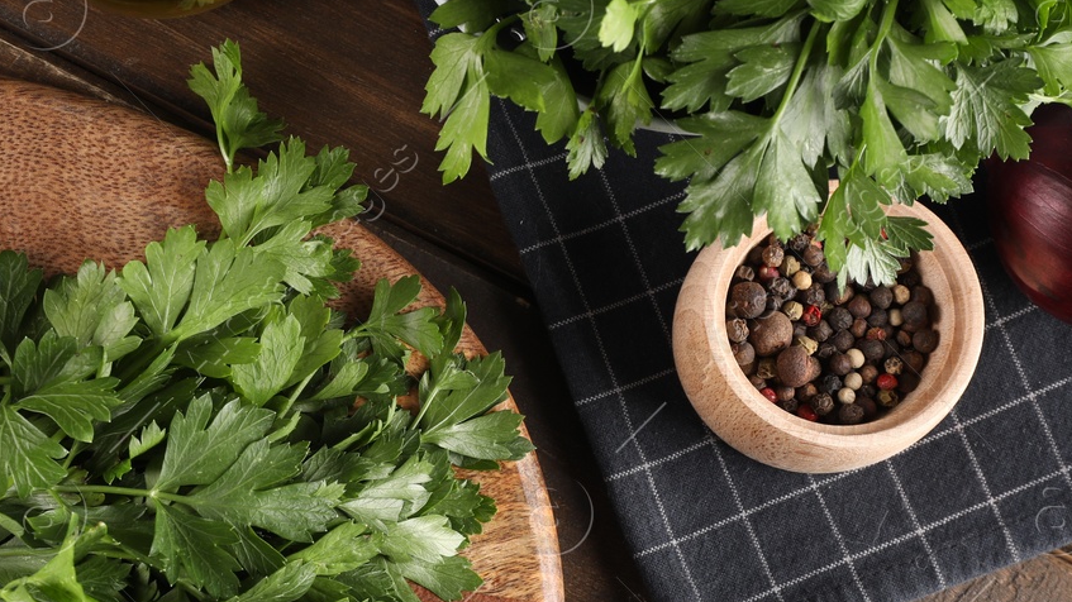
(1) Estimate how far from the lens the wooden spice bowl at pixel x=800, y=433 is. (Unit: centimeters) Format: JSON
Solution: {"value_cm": 43.9}
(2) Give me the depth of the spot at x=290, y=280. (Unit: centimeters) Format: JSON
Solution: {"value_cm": 42.9}
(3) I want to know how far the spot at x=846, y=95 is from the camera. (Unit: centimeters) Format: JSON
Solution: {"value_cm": 37.1}
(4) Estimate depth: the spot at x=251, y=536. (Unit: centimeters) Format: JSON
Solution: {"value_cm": 41.1}
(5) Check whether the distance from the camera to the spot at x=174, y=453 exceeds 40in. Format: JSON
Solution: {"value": false}
